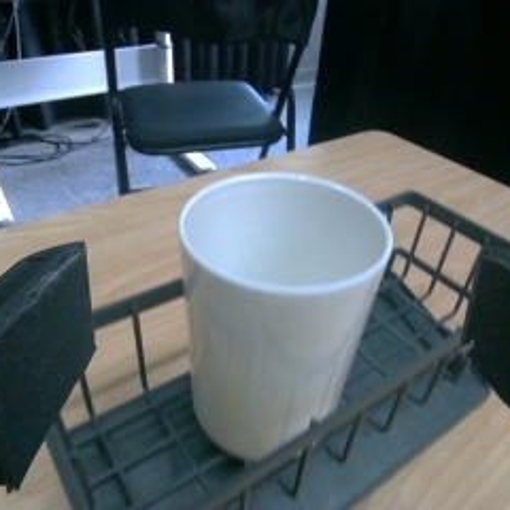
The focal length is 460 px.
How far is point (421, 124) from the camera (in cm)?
143.0
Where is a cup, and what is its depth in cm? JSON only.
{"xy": [279, 309], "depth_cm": 13.5}
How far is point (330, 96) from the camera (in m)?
1.471
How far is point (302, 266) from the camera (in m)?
0.196
